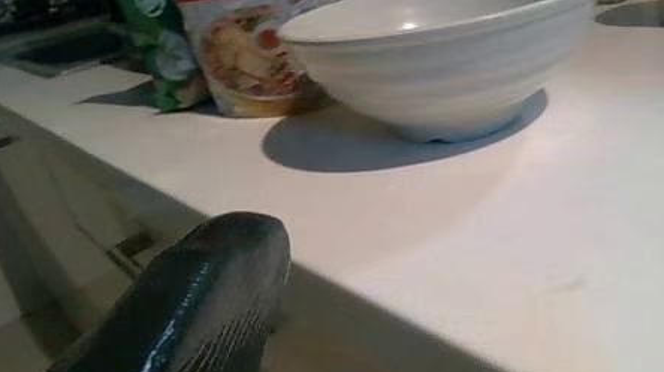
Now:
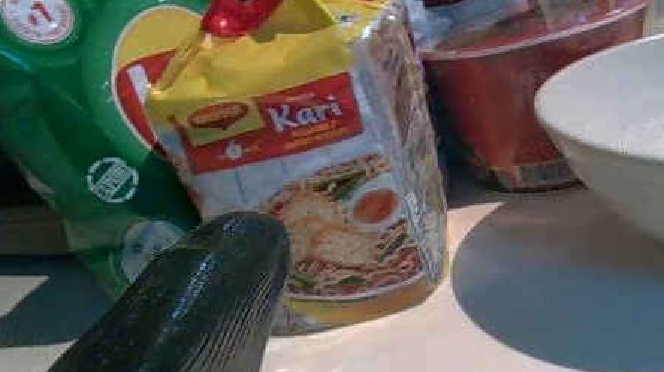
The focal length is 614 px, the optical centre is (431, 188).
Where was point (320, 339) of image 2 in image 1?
[239, 121]
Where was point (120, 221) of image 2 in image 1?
[153, 29]
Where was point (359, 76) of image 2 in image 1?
out of view
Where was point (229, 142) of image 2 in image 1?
out of view
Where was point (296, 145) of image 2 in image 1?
out of view
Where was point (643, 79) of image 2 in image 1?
out of view
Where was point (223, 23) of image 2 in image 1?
out of view
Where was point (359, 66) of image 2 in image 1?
out of view
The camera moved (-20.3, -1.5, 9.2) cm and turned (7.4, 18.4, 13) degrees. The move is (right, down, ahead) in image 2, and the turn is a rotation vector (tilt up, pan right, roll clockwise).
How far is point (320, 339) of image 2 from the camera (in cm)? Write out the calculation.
In image 1: (239, 121)
Lens distortion: small
Without the rotation = (239, 121) rotated by (-7.4, -18.4, -13) degrees = (-12, 274)
Shift in x = -12 − 320 = -332 px
Pixels from centre = -12 − 431 = -443 px
Depth = (focal length × move right − pixels from centre × move ahead) ÷ shift = (614 × (-20.3) − (-443) × 9.2) ÷ (-332) = (-12464.2 − (-4075.6)) ÷ (-332) = -8388.6 ÷ (-332) = 25.3 cm
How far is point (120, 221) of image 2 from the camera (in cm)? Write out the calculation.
In image 1: (153, 29)
Lens distortion: small
Without the rotation = (153, 29) rotated by (-7.4, -18.4, -13) degrees = (-154, 189)
Shift in x = -154 − 120 = -274 px
Pixels from centre = -154 − 431 = -585 px
Depth = (focal length × move right − pixels from centre × move ahead) ÷ shift = (614 × (-20.3) − (-585) × 9.2) ÷ (-274) = (-12464.2 − (-5382)) ÷ (-274) = -7082.2 ÷ (-274) = 25.8 cm
